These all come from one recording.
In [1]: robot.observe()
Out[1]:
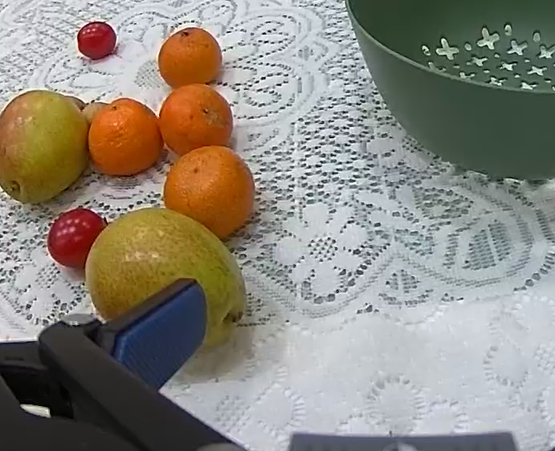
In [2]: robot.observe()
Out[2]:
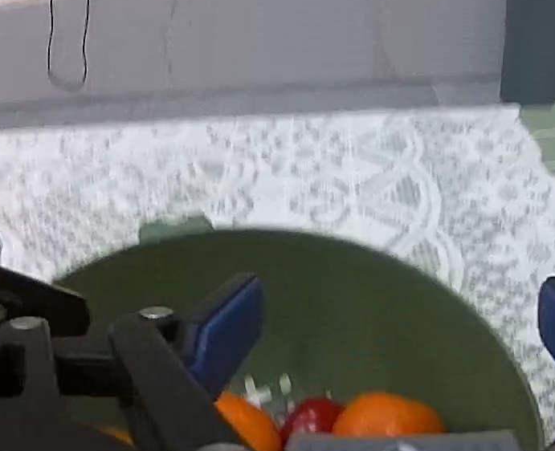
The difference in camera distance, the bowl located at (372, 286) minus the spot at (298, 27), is -1.25 m.
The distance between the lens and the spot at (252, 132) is 0.50 m.
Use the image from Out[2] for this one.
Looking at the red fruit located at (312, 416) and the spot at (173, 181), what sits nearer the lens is the red fruit located at (312, 416).
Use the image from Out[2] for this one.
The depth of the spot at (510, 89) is 1.38 m.
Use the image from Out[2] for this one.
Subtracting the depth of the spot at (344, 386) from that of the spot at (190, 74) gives 1.31 m.
